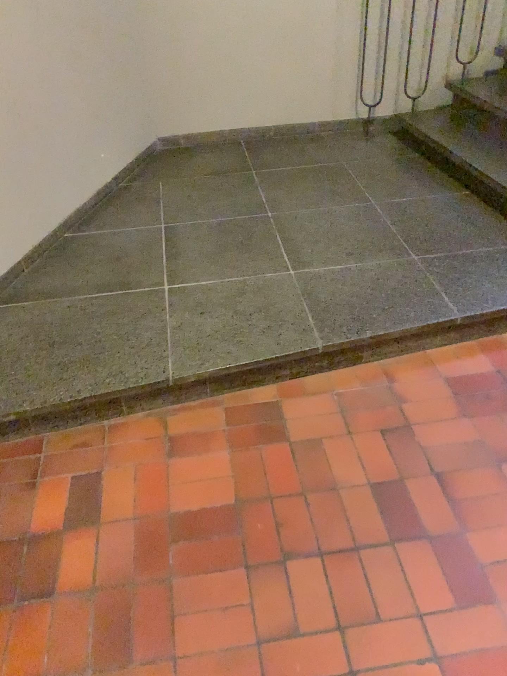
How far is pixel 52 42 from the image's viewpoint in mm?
2496

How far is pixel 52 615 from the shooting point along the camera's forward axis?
1.44m

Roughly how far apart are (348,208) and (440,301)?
896mm

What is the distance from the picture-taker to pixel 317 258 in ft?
8.23

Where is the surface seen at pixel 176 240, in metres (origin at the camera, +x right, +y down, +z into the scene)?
(-0.36, -0.44, 2.70)

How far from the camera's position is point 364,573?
149 cm

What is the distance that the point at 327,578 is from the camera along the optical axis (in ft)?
4.86

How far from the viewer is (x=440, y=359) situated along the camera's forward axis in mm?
2150

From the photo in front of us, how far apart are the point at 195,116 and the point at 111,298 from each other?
1846 millimetres

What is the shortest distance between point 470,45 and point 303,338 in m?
2.74

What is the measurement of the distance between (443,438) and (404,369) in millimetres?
355

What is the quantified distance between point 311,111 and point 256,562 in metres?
3.08

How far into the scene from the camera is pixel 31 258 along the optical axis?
2.57 metres

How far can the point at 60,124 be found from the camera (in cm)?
263

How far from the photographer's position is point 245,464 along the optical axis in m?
1.80

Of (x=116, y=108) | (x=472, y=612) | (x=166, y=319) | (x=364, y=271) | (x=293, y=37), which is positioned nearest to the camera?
(x=472, y=612)

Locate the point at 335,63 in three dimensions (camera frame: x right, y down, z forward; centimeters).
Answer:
(53, -171, 359)

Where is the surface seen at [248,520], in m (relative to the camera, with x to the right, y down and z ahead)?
(-0.01, 0.55, 1.64)

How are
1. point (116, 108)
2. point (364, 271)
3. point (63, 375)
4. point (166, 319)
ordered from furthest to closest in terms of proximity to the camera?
1. point (116, 108)
2. point (364, 271)
3. point (166, 319)
4. point (63, 375)

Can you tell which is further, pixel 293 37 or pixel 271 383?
pixel 293 37

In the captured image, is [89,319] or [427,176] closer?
[89,319]

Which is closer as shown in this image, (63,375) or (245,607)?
(245,607)

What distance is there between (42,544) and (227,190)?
7.03 ft
